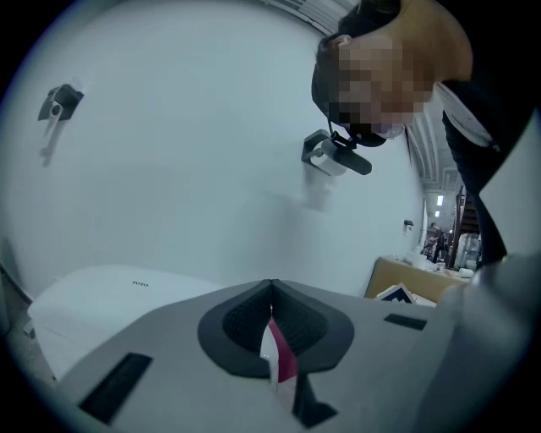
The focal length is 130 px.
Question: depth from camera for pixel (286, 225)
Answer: It's 0.443 metres away.

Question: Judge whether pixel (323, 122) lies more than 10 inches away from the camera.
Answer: Yep.

